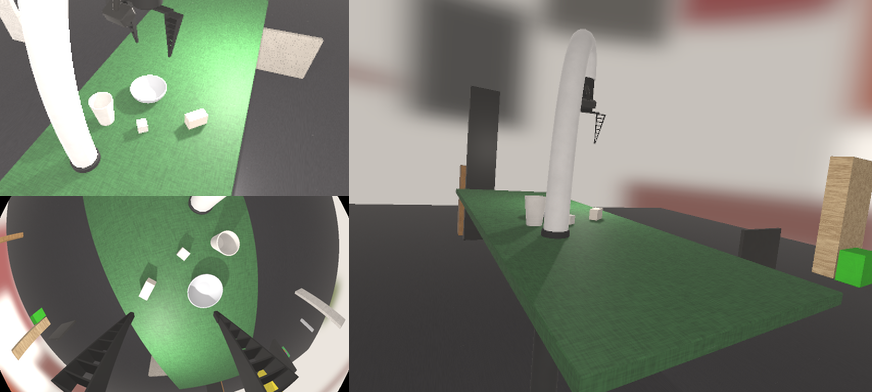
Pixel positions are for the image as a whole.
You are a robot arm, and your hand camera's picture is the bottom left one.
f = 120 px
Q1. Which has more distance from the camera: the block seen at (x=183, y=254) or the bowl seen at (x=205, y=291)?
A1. Looks like the bowl.

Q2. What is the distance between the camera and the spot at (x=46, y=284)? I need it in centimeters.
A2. 111.1 centimeters or so.

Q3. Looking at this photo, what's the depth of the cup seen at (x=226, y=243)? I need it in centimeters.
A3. That's 37.7 centimeters.

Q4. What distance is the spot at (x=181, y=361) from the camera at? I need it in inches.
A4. It's about 27.0 inches away.

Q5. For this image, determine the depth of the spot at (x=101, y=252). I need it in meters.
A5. It's 0.410 meters away.

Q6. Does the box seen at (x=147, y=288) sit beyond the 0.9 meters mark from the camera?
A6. no

